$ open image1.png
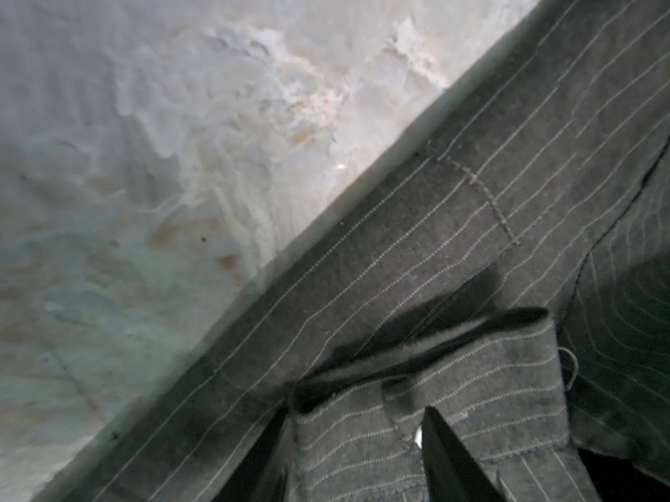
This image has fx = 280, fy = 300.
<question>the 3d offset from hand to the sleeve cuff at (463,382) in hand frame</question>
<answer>3.9 cm right, 0.4 cm up and 1.0 cm forward, relative to the hand.</answer>
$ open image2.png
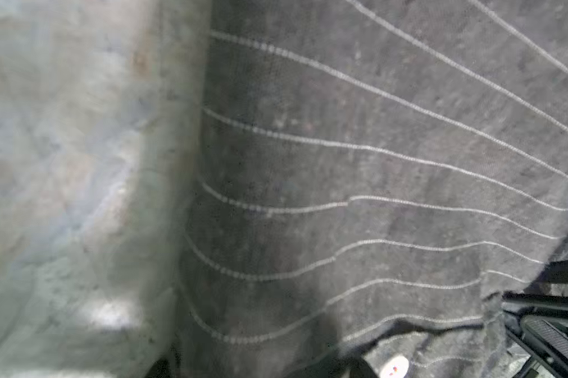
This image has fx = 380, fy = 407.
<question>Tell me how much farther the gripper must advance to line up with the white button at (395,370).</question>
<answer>I'd say 1.9 cm.</answer>
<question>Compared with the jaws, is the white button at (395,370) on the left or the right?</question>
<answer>Hmm, right.</answer>
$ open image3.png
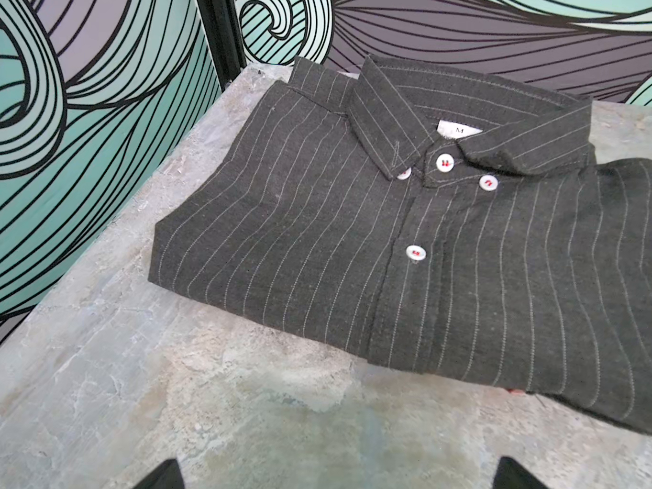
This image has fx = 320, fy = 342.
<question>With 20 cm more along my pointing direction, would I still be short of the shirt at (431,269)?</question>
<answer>no</answer>
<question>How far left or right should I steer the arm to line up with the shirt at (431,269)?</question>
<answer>Probably 5.3 cm right.</answer>
